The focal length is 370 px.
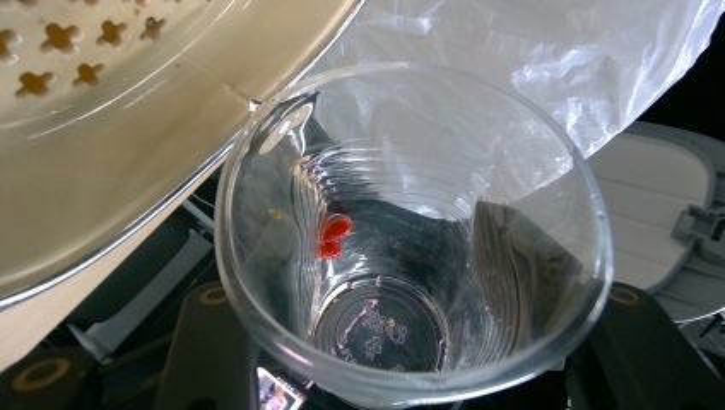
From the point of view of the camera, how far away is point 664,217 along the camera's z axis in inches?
15.40

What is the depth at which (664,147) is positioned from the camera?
384 mm

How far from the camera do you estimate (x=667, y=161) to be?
0.39m
